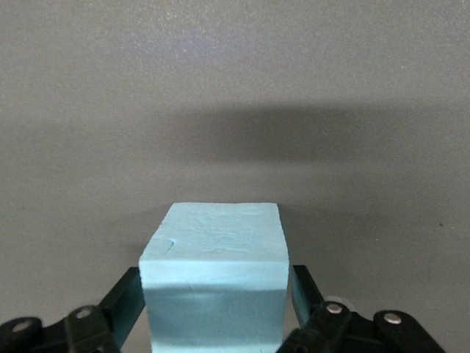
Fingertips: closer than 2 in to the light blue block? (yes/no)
No
